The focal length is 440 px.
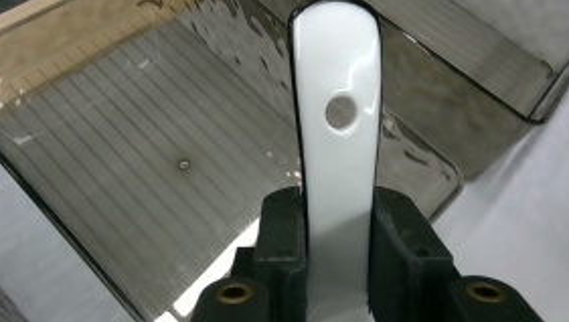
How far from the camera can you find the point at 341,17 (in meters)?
0.076

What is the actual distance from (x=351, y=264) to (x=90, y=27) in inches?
11.45

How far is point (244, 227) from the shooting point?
26.4 centimetres

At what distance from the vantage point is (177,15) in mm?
333

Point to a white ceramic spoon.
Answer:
(335, 152)

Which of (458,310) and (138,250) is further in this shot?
(138,250)

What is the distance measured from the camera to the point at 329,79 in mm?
78

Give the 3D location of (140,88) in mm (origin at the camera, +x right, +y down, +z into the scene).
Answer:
(-97, -49, 304)

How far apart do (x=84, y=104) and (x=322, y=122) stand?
255 millimetres

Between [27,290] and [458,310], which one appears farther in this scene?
[27,290]

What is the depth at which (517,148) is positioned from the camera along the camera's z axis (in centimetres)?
32.0

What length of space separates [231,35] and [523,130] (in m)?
0.187

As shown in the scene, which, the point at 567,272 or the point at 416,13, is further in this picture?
the point at 416,13

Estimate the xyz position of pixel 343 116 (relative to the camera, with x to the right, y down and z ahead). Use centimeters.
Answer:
(1.1, -0.8, 8.0)

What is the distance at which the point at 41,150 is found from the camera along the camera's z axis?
0.273 m

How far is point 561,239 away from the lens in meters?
0.288

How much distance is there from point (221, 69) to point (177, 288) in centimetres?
15.7

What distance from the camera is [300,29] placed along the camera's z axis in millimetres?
77
